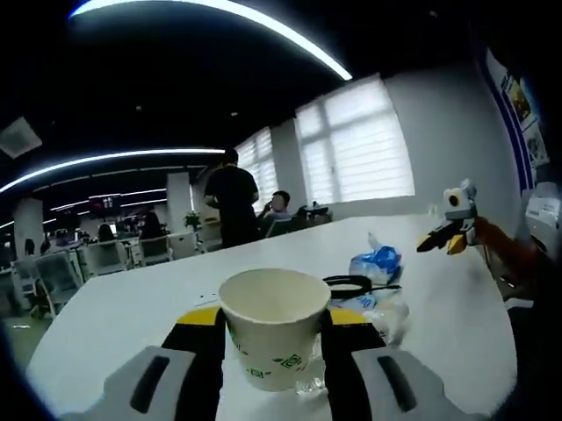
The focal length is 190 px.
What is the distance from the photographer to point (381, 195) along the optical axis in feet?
6.880

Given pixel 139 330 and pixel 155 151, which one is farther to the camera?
pixel 155 151

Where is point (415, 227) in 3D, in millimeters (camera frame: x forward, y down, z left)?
(812, 32, -754)

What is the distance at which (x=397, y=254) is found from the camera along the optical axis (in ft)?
1.298

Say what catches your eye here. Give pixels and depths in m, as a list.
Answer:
- paper cup [274,324]: 0.083 m

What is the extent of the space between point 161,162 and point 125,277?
15.878 ft

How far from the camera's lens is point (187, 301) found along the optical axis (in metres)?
0.387

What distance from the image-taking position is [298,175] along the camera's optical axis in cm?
310.8

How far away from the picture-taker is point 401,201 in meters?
1.885

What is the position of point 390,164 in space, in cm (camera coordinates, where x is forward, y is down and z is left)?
(193.8, -71.8, -140.7)

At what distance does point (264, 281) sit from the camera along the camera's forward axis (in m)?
0.129

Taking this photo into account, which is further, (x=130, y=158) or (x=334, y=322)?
(x=130, y=158)

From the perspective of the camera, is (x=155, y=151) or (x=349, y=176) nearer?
(x=349, y=176)

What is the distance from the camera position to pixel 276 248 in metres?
0.884

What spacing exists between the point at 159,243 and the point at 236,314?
2722mm

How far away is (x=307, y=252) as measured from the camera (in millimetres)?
735

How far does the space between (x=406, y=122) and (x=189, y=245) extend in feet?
12.060

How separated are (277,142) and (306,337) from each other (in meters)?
3.651
